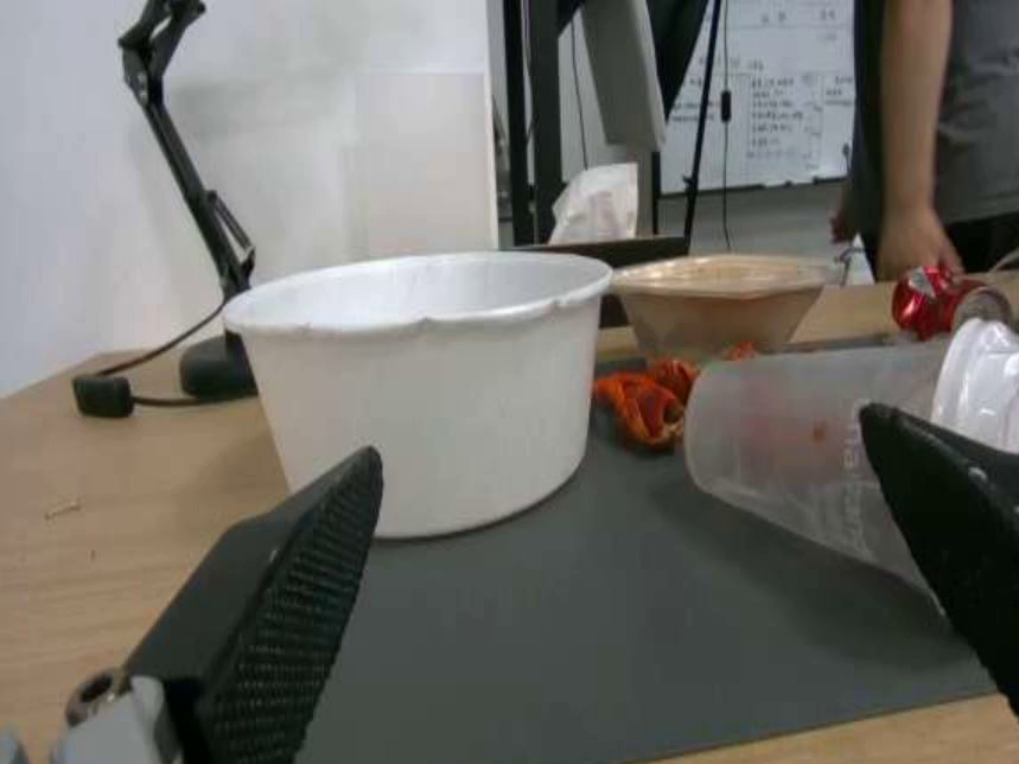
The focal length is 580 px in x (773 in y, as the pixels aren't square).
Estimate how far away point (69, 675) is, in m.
0.23
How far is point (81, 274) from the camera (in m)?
0.67
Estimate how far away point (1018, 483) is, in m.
0.09
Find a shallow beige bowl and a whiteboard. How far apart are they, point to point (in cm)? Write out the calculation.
Shallow beige bowl: pixel (689, 307), depth ≈ 45.7 cm
Whiteboard: pixel (789, 7), depth ≈ 227.7 cm
Gap across the image ≈ 136.3 cm
Depth gap = 227.7 - 45.7 = 182.0 cm
Straight-line distance = √(gap across the image² + depth gap²) = √(136.3² + 182.0²) = 227.4 cm
